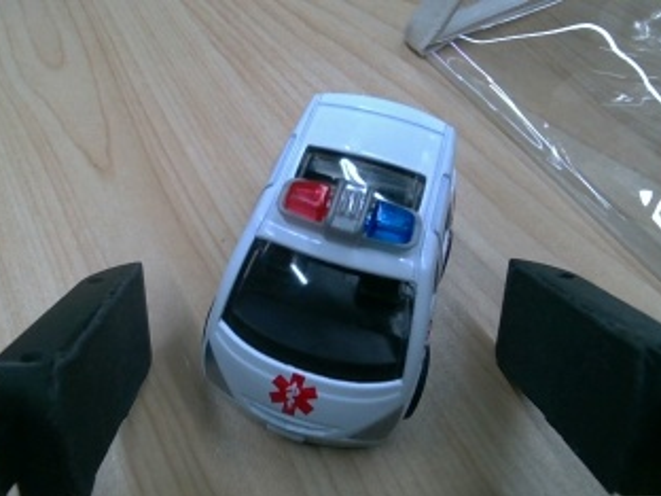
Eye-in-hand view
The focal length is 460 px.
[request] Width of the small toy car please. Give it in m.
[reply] About 0.04 metres.
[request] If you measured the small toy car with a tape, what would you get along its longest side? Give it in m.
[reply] That's around 0.07 metres.
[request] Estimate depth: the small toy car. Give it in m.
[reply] About 0.08 metres from the camera.
